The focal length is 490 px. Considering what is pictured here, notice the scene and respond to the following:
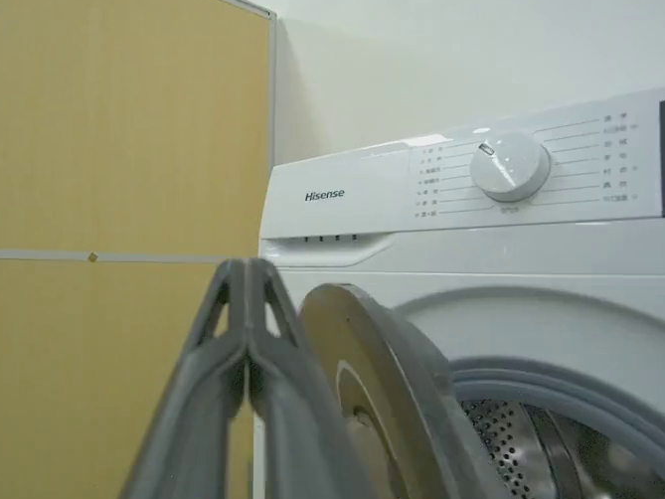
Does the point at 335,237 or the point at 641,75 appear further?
the point at 641,75

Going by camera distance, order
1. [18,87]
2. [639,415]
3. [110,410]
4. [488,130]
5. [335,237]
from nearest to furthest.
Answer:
[639,415]
[488,130]
[335,237]
[18,87]
[110,410]

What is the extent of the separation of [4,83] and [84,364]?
1.568ft

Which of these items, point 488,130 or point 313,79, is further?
point 313,79

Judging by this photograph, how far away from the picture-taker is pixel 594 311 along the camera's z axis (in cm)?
39.2

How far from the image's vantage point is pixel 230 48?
1.013 m

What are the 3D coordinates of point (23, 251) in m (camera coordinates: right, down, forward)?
(-0.484, 0.004, 0.699)

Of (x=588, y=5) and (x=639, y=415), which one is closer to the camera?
(x=639, y=415)

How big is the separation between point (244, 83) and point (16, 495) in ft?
2.939

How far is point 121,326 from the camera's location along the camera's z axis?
2.730 feet

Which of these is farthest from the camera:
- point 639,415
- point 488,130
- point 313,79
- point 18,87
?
point 313,79

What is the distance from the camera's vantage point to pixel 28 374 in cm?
70.9

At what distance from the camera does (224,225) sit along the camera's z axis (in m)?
0.991

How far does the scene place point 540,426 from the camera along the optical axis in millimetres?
447

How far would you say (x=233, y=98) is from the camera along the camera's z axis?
101.9cm

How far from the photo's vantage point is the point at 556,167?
0.401 m

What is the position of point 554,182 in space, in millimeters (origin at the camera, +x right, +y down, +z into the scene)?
(163, -50, 400)

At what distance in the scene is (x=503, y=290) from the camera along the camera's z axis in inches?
16.79

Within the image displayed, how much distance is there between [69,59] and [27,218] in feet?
0.923

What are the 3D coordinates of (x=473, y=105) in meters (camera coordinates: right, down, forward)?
(0.227, -0.236, 0.856)

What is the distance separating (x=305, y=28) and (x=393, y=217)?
0.712m

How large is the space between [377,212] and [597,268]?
0.626 ft

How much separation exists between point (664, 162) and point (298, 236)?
32.0 cm
